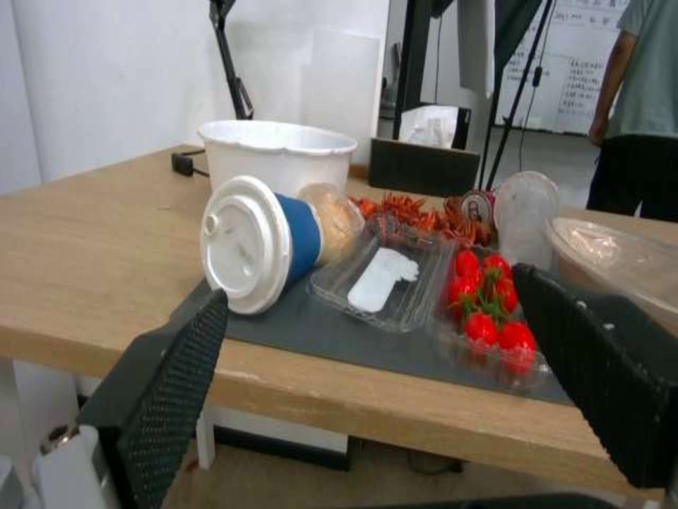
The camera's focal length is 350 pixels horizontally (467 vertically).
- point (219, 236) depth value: 0.283m
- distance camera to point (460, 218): 0.509m
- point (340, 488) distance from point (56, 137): 1.085m
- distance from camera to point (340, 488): 1.046m
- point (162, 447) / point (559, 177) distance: 3.281m
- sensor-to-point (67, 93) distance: 0.867m
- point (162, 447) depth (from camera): 0.078m
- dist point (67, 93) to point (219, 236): 0.892m
